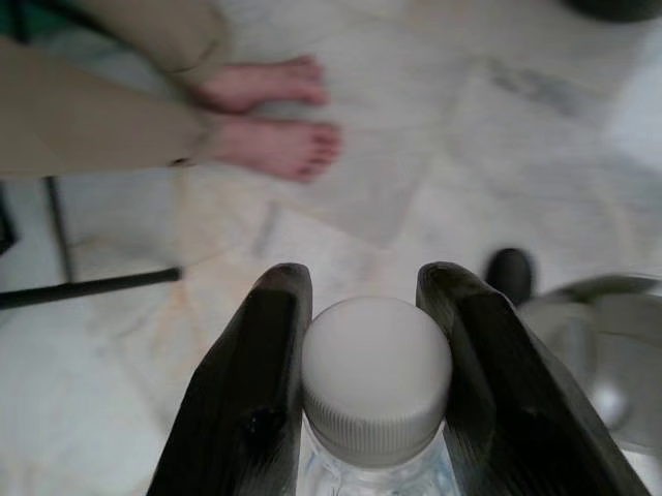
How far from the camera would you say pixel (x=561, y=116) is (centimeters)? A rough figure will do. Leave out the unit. 60
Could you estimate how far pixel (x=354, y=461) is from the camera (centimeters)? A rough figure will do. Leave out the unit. 7
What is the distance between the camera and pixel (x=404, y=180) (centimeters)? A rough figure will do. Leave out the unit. 64
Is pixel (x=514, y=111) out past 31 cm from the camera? yes
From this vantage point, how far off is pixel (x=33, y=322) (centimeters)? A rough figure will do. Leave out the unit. 84
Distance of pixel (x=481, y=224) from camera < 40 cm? no
